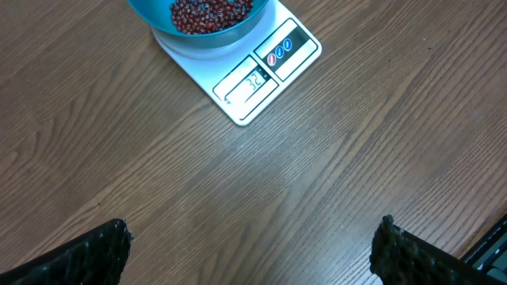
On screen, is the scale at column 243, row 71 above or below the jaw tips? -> above
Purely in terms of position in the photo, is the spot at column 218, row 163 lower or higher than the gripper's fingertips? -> higher
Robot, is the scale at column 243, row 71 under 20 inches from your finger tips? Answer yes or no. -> yes
